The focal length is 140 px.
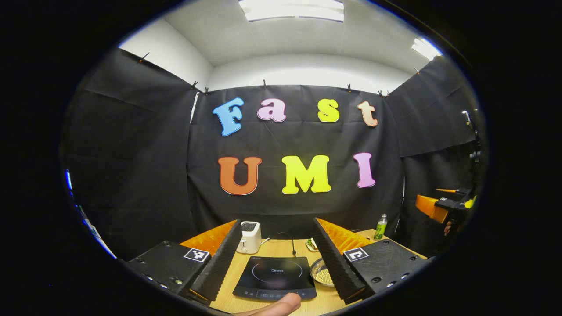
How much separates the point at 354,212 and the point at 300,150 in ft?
2.12

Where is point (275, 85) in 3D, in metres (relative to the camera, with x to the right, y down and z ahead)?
(-0.040, -0.761, 1.086)

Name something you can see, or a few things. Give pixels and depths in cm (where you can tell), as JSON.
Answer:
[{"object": "black induction cooktop", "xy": [275, 273]}, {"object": "white toaster", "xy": [249, 237], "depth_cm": 56.2}, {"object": "green bottle", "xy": [380, 226], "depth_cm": 54.7}, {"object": "pot", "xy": [322, 275]}]

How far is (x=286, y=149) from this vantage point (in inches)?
38.57

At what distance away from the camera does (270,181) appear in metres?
0.93

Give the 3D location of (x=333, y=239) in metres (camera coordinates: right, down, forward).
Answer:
(0.046, 0.078, 0.098)

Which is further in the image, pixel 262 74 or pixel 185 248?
pixel 262 74

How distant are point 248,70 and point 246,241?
2.25 m

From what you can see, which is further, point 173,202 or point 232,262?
point 173,202

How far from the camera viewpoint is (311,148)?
0.98m

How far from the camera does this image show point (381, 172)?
883 millimetres

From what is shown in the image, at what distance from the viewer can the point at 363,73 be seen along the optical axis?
1364 mm

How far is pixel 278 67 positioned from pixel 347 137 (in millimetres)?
1531

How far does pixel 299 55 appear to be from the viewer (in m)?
1.62

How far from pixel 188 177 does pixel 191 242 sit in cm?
100.1

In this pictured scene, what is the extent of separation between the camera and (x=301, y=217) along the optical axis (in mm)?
873

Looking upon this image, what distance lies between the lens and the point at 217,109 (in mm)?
1020

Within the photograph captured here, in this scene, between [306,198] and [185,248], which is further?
[306,198]
